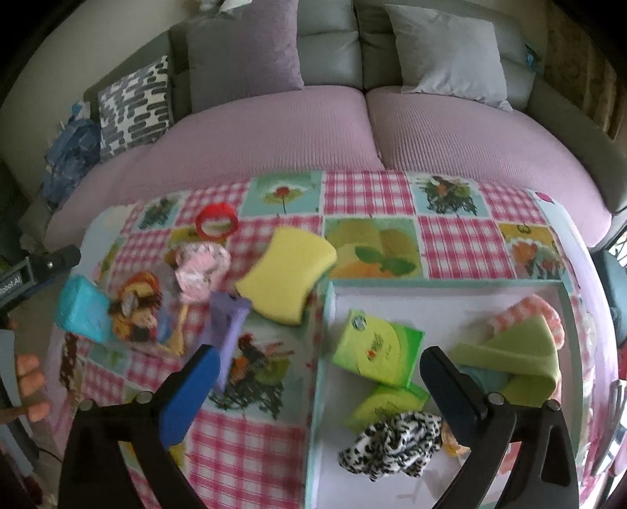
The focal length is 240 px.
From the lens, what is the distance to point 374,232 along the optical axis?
283 mm

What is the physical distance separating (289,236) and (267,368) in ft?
0.454

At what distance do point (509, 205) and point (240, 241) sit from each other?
0.408 meters

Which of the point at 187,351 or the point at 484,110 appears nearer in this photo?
the point at 187,351

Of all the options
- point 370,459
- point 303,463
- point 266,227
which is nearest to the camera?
point 370,459

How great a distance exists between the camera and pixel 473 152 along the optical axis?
1.177 ft

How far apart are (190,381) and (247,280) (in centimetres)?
16.4

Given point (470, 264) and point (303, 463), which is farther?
point (470, 264)

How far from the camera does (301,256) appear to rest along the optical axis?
242mm

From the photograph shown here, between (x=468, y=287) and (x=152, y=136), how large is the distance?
1086 millimetres

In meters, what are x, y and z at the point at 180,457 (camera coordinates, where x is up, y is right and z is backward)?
(-0.199, -0.150, -0.174)

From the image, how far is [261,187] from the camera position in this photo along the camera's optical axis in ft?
1.142

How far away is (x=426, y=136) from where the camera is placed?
1.292 ft

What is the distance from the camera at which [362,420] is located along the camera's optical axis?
0.539 ft

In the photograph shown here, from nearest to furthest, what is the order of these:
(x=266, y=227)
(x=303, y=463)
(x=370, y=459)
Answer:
(x=370, y=459), (x=303, y=463), (x=266, y=227)

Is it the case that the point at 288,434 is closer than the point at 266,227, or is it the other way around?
the point at 288,434

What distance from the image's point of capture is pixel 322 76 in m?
0.620

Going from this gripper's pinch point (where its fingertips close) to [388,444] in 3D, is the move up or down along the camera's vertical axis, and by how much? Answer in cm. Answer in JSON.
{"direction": "down", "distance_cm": 7.8}

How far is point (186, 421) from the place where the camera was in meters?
0.070

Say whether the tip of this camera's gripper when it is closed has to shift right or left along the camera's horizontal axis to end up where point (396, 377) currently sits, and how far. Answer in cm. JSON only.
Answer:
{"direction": "right", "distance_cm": 5.6}

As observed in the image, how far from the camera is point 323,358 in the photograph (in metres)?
0.199

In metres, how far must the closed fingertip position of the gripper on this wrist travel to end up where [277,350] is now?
0.114

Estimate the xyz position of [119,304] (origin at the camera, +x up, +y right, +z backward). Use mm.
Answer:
(-33, -228, -207)

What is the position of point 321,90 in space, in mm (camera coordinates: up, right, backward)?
(583, 13, -591)

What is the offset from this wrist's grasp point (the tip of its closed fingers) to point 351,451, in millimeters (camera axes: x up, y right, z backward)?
(-86, 23, -5)

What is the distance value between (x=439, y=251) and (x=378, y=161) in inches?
9.53

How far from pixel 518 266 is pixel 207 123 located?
800 mm
